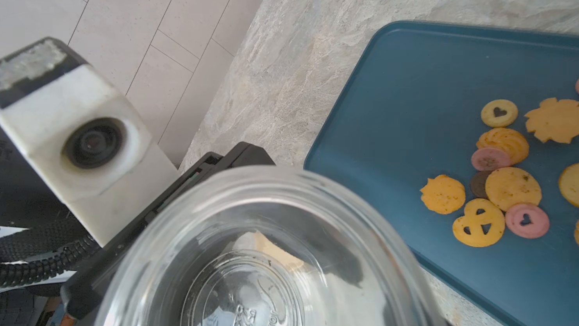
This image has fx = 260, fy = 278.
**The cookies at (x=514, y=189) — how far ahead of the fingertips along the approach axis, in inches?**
6.3 inches

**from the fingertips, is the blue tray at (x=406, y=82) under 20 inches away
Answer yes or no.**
yes

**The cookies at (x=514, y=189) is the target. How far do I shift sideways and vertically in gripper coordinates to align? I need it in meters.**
0.254 meters to the right, 0.066 meters down

